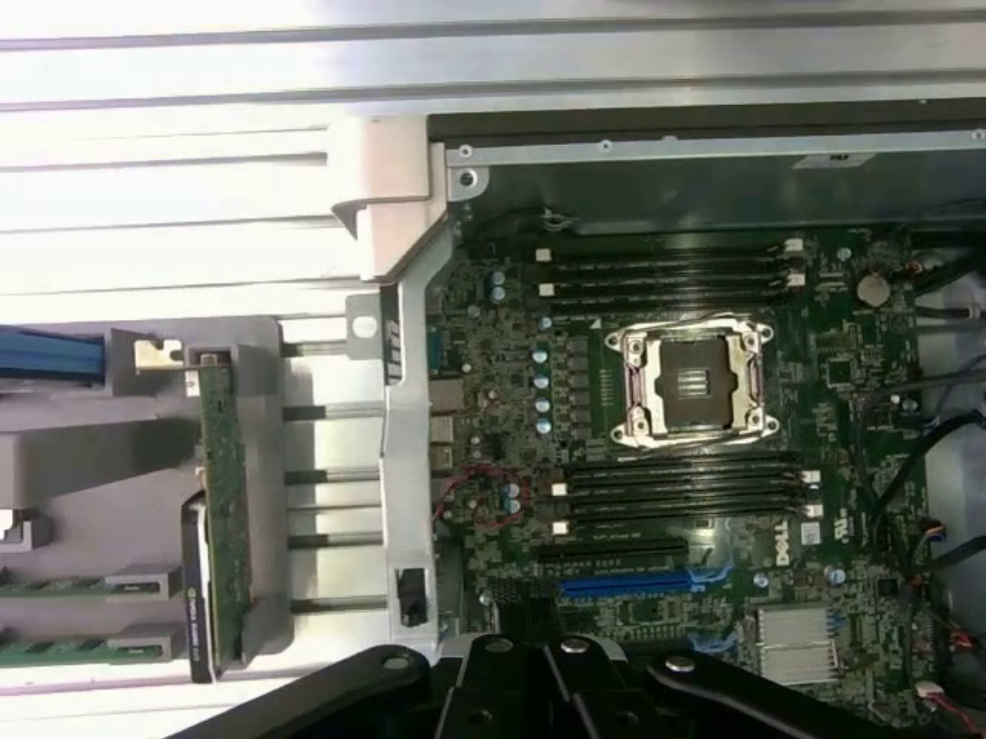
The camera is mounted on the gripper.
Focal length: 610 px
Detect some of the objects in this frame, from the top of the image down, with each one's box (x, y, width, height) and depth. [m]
1. green motherboard: [427, 228, 505, 494]; 0.360 m
2. blue plastic part: [0, 326, 106, 57]; 0.276 m
3. green expansion card: [193, 353, 58, 329]; 0.310 m
4. blue plastic part: [559, 562, 174, 37]; 0.356 m
5. green expansion card: [0, 570, 171, 30]; 0.343 m
6. silver heatsink: [758, 607, 80, 80]; 0.356 m
7. blue plastic part: [687, 630, 51, 24]; 0.354 m
8. green expansion card: [0, 634, 162, 34]; 0.346 m

